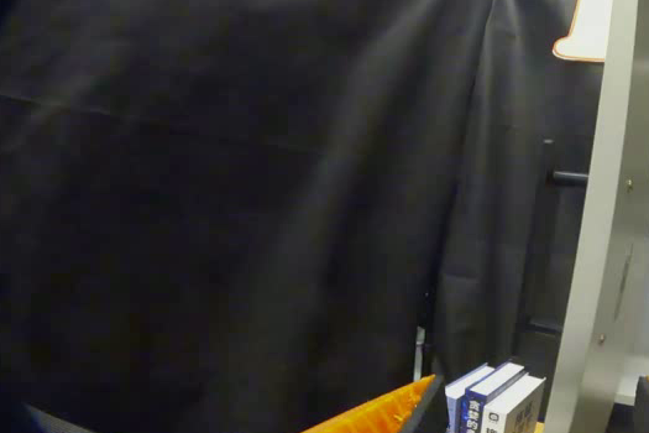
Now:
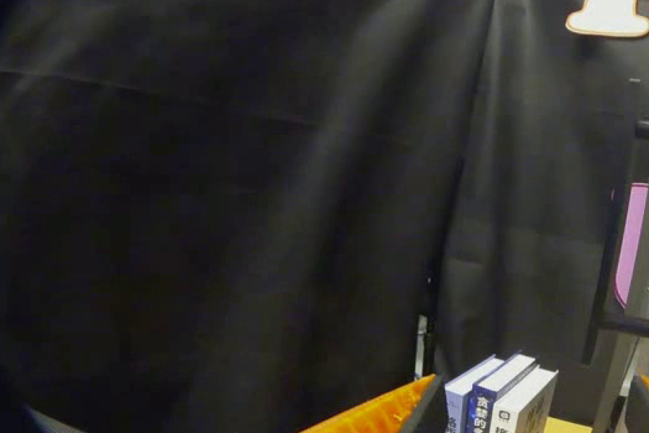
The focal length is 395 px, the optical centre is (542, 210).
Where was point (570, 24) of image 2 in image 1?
[556, 50]
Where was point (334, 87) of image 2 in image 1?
[335, 117]
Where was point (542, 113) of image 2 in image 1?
[530, 136]
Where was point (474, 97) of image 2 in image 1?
[466, 121]
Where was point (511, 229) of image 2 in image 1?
[502, 246]
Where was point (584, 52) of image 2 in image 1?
[570, 77]
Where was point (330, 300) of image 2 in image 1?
[334, 312]
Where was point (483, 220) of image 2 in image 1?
[476, 238]
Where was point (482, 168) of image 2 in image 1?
[475, 189]
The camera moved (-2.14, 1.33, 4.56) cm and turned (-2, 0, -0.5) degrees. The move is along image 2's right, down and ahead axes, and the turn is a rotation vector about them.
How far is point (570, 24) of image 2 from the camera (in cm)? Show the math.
Match in image 1: (556, 50)
Lens distortion: too large to triangulate
Depth ≈ 71.2 cm
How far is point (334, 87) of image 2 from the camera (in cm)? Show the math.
Match in image 1: (335, 117)
Lens distortion: too large to triangulate
Depth ≈ 44.3 cm
